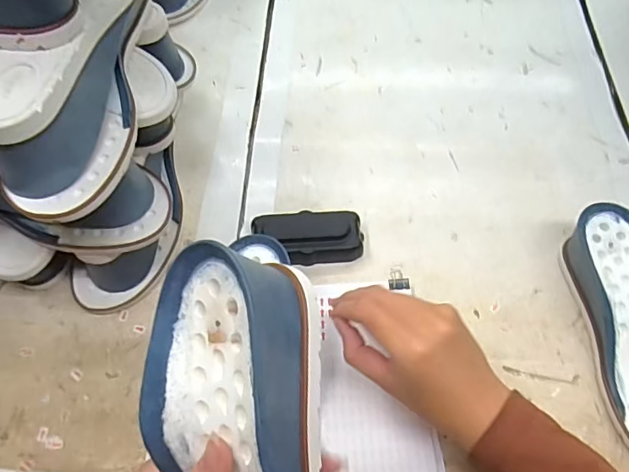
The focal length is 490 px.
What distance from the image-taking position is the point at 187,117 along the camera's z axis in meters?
0.576

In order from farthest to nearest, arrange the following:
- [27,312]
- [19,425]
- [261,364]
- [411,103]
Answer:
[411,103] → [27,312] → [19,425] → [261,364]

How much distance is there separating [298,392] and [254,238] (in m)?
0.217

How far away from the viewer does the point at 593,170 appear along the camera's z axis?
0.544 meters

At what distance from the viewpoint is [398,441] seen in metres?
0.394

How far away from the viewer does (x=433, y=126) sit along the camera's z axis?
0.574m

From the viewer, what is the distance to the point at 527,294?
465mm

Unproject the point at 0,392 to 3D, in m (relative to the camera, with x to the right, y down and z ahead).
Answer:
(-0.270, 0.135, 0.424)

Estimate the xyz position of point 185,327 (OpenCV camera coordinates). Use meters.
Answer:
(-0.063, 0.045, 0.242)

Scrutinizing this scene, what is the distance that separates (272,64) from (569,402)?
496 millimetres

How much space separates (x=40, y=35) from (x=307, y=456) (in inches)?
11.88

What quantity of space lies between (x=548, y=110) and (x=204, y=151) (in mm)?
405

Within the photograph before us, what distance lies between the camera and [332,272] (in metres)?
0.477

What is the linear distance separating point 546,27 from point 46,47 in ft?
2.026

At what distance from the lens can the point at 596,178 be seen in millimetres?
539

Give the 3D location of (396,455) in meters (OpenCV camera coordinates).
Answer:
(0.064, 0.173, 0.388)

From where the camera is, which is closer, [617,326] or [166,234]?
[617,326]

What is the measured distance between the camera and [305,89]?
60.7cm

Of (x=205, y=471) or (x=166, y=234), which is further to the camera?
(x=166, y=234)

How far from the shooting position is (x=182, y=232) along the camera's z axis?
49.9 cm

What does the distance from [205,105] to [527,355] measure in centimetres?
44.0

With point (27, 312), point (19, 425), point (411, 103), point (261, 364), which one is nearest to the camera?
point (261, 364)

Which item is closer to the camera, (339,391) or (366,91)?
(339,391)
